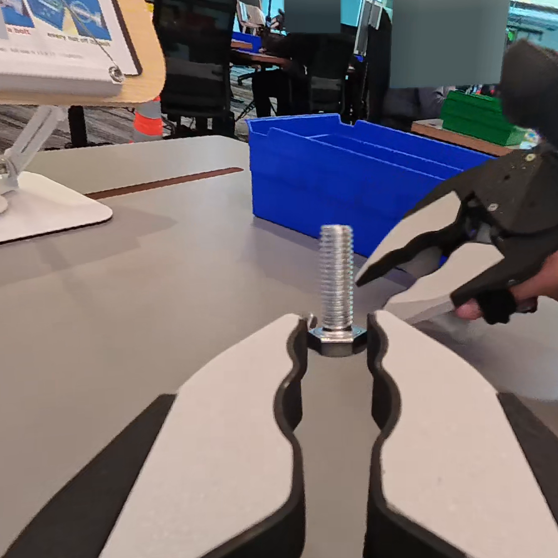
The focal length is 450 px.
Prompt: Which of these two is further from the camera: point (312, 319), the silver threaded bolt located at (336, 273)?
A. the silver threaded bolt located at (336, 273)
B. point (312, 319)
Response: B.

Prompt: Camera-to-point (82, 97) range?
A. 25.7 cm
B. 41.9 cm
Response: B.

Prompt: Guess how far point (217, 285) is from the lens.
A. 86.0 cm
B. 39.8 cm
Response: B.

Prompt: Please give distance of point (82, 97) from the silver threaded bolt located at (336, 273).
A. 36.3 cm
B. 66.0 cm
Response: A.

